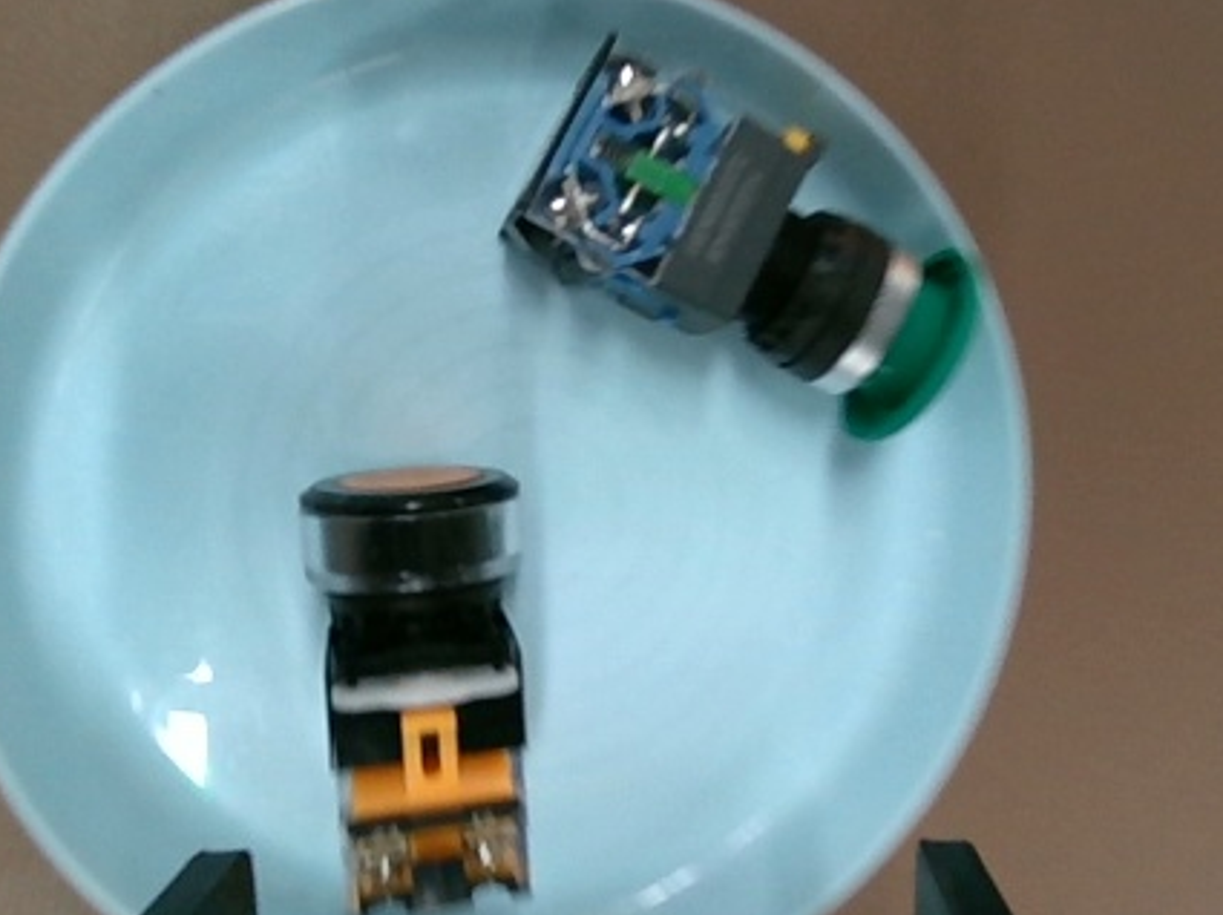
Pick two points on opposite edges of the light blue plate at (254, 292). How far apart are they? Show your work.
Real size: about 18.4 cm
Opposite edges: (11, 228), (951, 765)
Size in the image = sqrt((951 - 11)^2 + (765 - 228)^2) = 1083 px
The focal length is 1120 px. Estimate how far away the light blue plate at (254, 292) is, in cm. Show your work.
Depth = focal length * real size / size in the image = 1120 * 18.4 / 1083 = 19.0 cm
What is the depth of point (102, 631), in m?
0.186
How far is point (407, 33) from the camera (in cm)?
18.3
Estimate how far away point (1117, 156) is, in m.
0.234
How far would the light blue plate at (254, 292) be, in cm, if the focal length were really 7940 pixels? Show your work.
Depth = focal length * real size / size in the image = 7940 * 18.4 / 1083 = 134.9 cm
